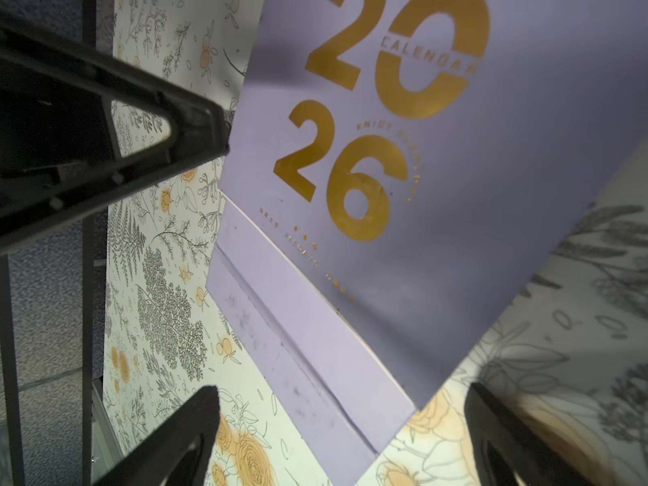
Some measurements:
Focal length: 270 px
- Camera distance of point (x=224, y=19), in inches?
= 7.0
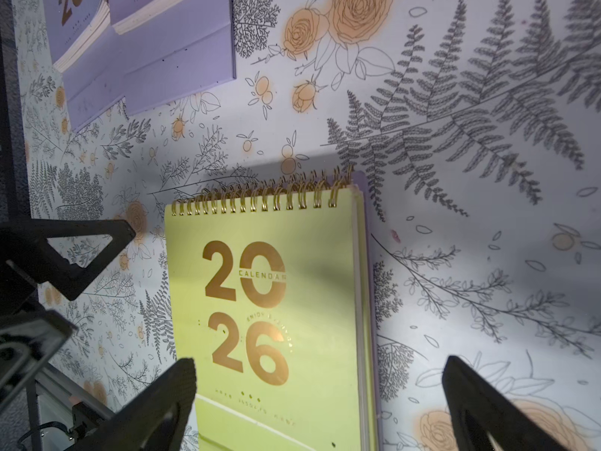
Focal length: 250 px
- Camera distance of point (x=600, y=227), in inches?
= 4.0
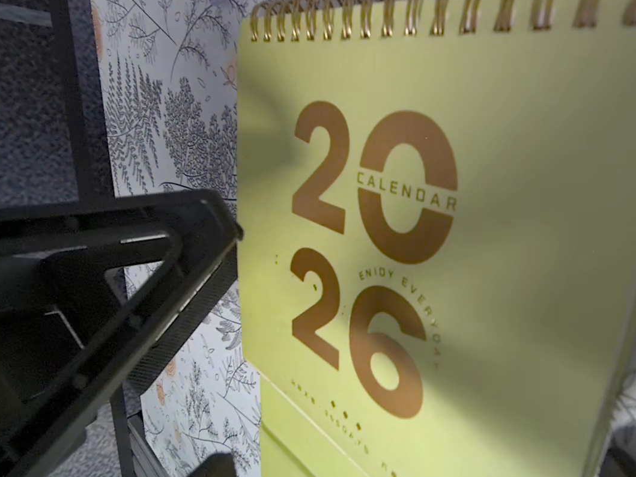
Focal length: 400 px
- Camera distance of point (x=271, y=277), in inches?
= 7.2
